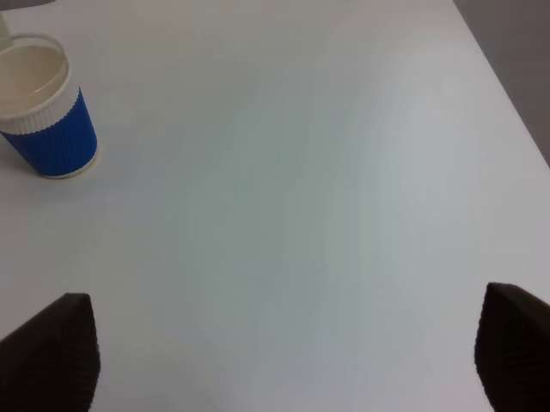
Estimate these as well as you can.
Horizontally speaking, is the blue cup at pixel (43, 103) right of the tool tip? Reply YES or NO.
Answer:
NO
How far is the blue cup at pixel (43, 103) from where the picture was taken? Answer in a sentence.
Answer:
The depth is 37.2 cm.
